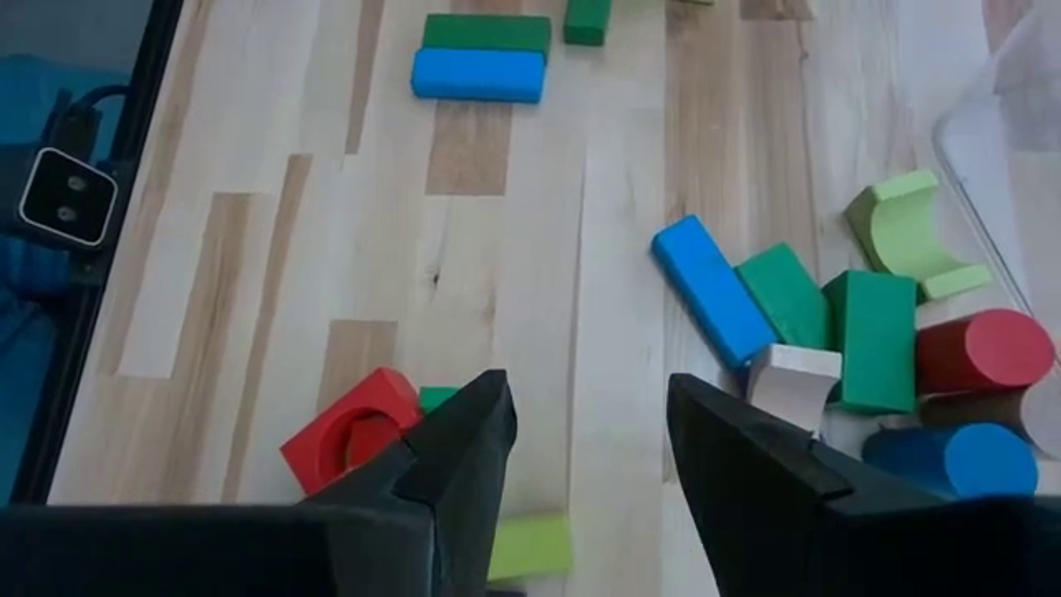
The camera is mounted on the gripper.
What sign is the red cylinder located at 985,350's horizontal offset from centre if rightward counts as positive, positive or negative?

Positive

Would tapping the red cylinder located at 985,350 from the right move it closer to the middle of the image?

Yes

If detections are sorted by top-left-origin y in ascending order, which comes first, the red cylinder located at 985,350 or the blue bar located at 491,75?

The blue bar

